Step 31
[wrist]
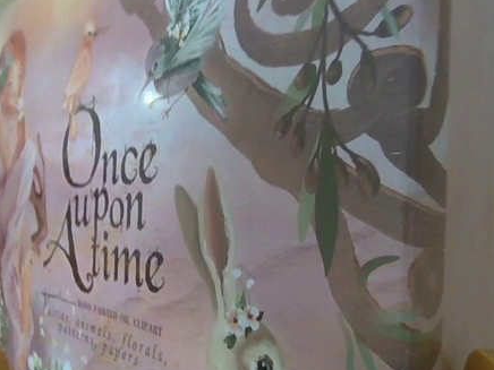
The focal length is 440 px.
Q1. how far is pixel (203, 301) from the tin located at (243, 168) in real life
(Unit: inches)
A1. 1.3 inches

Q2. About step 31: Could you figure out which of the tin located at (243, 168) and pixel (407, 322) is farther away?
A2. the tin located at (243, 168)

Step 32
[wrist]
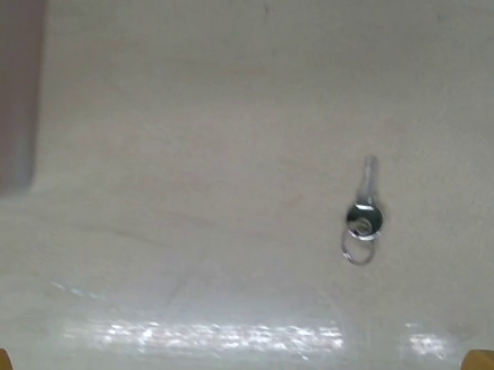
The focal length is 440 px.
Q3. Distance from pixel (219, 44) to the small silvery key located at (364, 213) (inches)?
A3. 3.3 inches

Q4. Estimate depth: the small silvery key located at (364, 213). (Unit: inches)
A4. 6.6 inches

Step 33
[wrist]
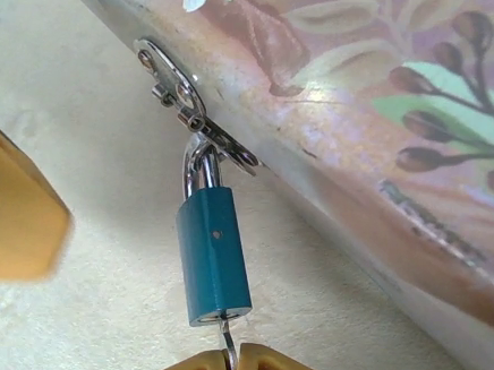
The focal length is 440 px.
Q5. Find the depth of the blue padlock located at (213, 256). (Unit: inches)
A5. 3.2 inches

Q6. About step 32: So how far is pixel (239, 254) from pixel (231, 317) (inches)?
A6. 1.1 inches

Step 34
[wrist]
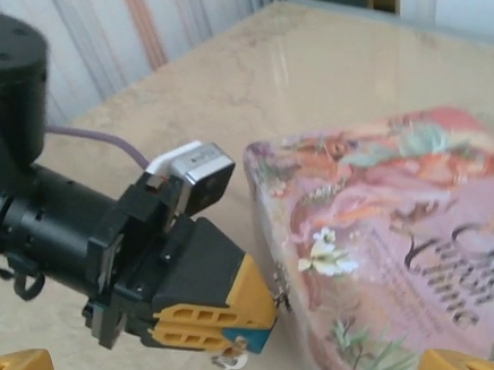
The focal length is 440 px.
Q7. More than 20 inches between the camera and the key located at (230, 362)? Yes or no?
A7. no

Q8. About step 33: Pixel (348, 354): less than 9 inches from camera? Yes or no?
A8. yes

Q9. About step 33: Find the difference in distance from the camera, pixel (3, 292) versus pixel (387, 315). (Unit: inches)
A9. 2.6 inches

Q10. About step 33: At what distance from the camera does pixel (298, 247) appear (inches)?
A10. 5.3 inches

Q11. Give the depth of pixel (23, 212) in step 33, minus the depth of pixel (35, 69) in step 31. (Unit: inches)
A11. -3.2 inches

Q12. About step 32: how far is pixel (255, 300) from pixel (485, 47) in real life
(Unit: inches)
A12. 4.9 inches

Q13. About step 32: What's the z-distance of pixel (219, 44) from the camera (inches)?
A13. 6.6 inches

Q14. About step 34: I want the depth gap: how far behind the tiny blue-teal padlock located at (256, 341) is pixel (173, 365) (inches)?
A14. 3.7 inches

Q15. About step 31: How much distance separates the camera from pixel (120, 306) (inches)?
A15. 4.8 inches

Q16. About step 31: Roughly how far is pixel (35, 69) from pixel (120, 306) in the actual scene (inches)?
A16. 4.0 inches

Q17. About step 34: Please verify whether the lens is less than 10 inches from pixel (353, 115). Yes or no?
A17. no

